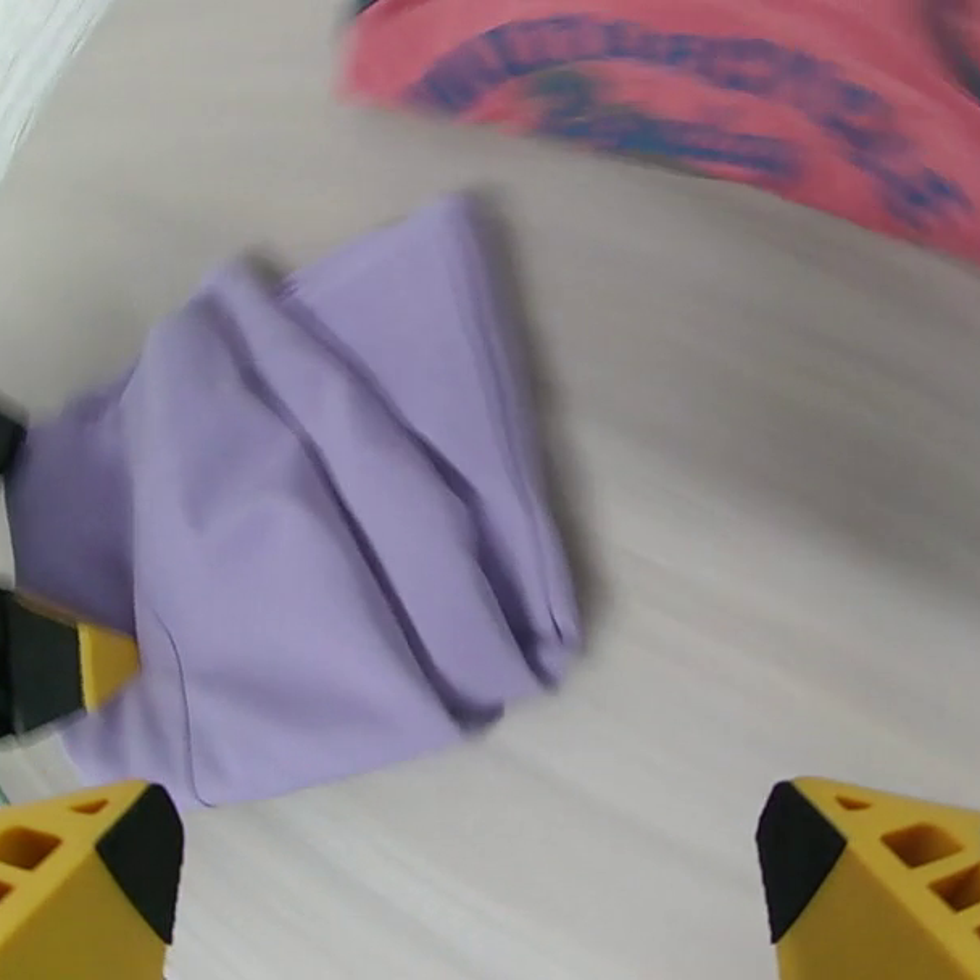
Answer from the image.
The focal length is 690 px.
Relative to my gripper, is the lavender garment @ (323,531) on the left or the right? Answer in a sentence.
Pretty sure it's left.
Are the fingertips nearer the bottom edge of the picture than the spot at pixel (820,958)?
No.
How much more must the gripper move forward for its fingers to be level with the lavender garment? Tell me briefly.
About 14.4 cm along the axis.
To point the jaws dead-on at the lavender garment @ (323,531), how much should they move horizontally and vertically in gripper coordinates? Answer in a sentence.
Move the gripper 5.7 cm left and 3.2 cm down.
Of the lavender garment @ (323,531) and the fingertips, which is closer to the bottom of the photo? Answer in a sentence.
The fingertips are closer to the bottom edge than the lavender garment @ (323,531).
